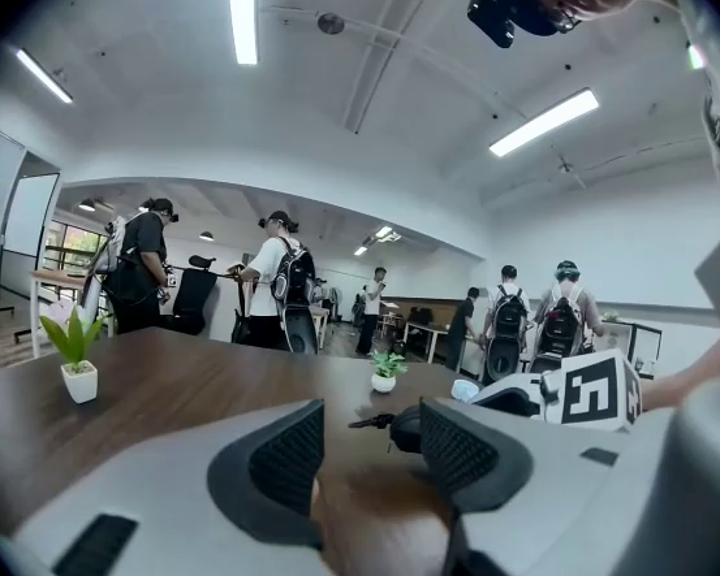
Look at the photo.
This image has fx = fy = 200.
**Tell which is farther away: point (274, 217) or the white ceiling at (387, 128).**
the white ceiling at (387, 128)

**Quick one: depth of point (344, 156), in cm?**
248.5 centimeters

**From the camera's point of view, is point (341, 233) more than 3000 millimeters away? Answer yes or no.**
yes

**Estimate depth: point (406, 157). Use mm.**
2719 millimeters

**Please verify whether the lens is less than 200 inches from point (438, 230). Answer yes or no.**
yes

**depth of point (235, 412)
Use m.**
0.263 meters

